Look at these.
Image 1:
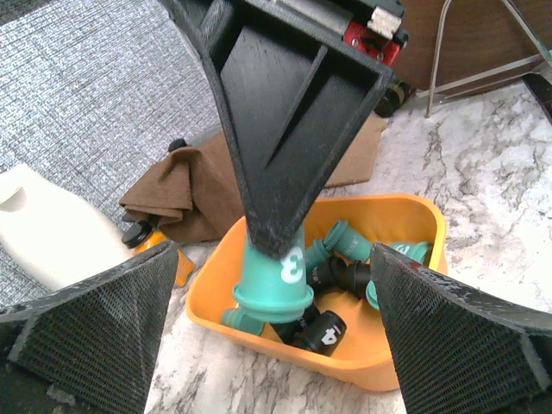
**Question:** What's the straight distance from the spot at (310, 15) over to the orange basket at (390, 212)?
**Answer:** 234 mm

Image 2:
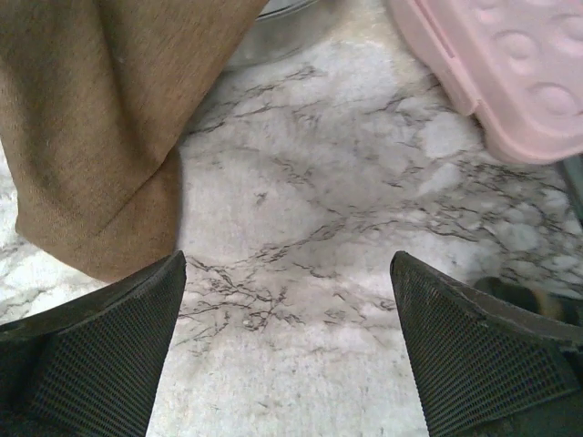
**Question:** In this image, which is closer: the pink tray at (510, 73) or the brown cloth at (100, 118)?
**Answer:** the brown cloth

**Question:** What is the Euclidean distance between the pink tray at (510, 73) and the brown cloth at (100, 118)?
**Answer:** 268 mm

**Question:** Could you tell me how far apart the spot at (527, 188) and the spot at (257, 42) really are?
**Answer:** 244 mm

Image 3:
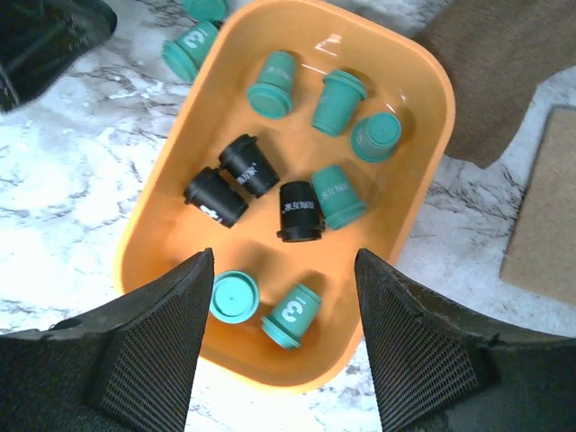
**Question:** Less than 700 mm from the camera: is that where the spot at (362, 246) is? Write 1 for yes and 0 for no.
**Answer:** 1

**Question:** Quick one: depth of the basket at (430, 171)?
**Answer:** 223 mm

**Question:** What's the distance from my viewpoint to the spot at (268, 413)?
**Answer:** 282 mm

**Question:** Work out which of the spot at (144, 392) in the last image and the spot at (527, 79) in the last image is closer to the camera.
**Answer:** the spot at (144, 392) in the last image

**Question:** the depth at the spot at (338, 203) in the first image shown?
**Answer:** 345 mm

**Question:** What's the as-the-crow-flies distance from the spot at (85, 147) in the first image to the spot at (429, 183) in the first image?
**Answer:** 608 mm

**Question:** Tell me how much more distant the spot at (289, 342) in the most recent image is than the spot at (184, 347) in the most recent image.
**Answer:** 140 mm

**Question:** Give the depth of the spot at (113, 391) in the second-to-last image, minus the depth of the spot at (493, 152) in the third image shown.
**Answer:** -187 mm

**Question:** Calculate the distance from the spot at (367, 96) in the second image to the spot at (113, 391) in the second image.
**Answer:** 289 mm

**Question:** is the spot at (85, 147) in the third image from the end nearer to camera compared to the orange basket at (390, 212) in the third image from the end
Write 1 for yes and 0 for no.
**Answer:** 0

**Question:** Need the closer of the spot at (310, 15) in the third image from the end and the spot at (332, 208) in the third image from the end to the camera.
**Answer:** the spot at (310, 15) in the third image from the end

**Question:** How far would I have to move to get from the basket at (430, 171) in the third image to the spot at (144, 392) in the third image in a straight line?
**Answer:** 201 mm

